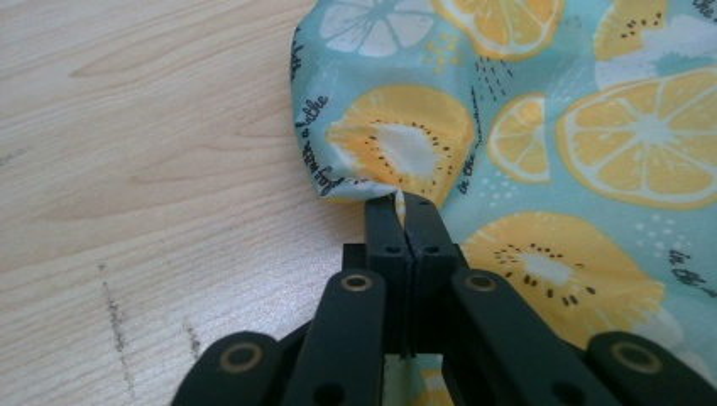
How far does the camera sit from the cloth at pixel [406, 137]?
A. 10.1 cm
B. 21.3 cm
A. 10.1 cm
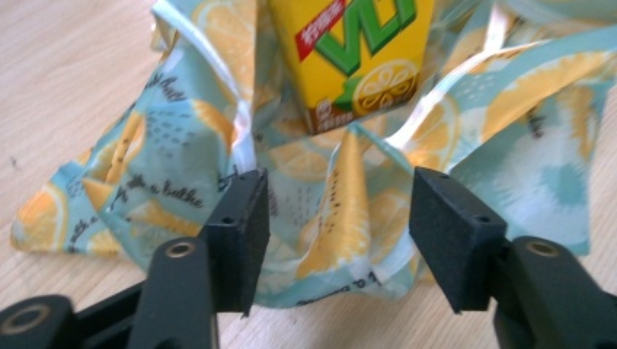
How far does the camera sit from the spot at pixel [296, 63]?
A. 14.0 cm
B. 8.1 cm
A. 14.0 cm
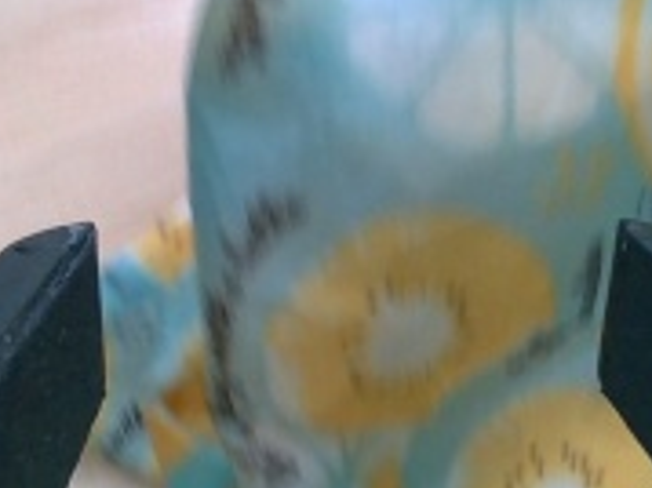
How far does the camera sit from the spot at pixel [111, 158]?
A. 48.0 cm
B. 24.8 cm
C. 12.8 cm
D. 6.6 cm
B. 24.8 cm
